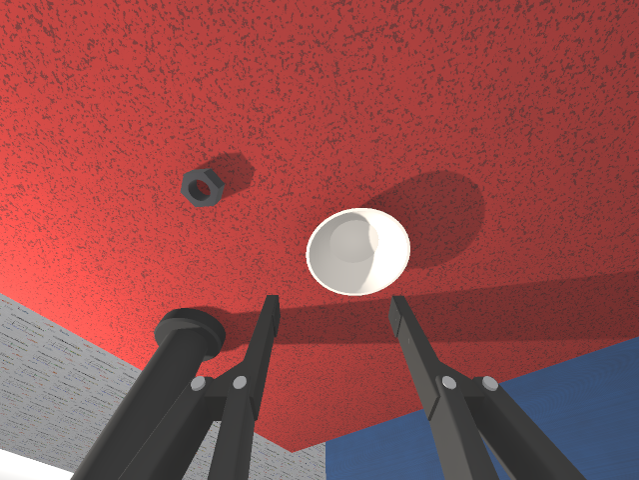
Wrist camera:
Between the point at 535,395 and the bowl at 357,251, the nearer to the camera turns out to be the bowl at 357,251.
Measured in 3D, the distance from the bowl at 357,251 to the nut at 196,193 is 17.7 cm.
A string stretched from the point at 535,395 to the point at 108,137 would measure 76.2 cm.
